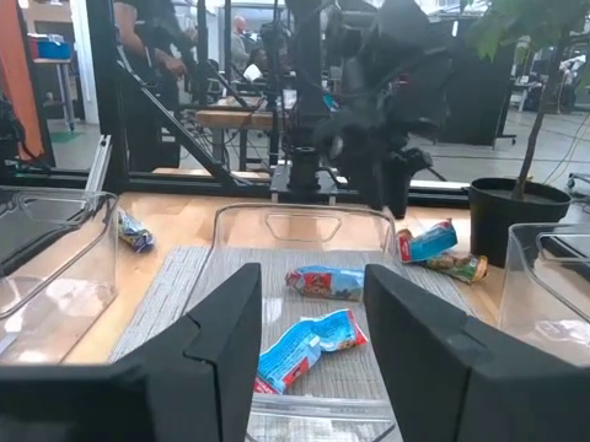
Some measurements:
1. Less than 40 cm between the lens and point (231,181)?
No.
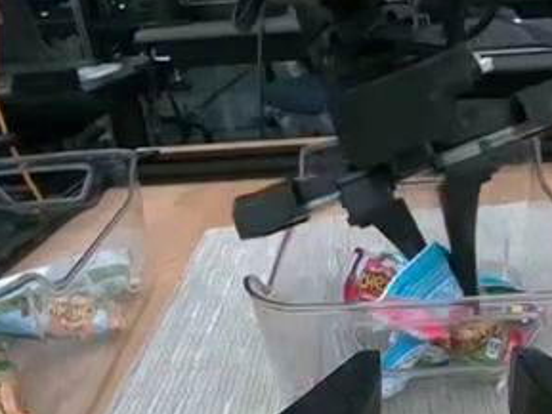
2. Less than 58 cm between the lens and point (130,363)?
Yes.
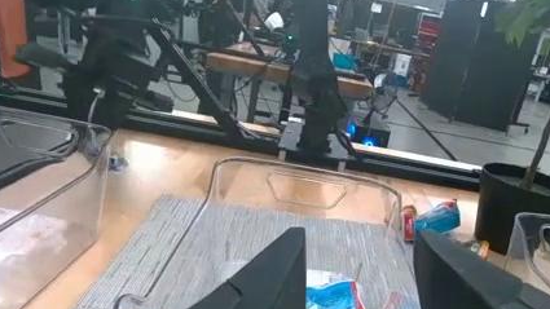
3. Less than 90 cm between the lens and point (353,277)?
Yes.
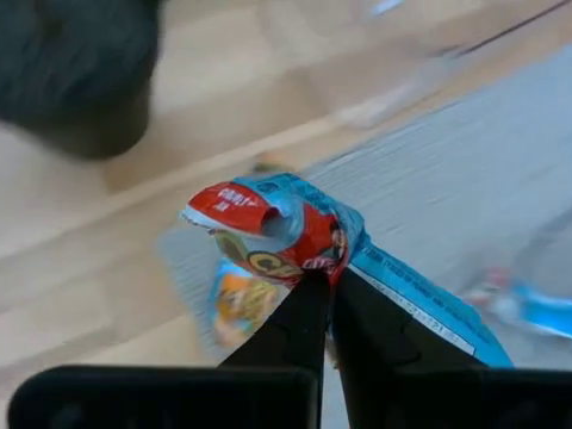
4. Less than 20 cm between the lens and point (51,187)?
No.
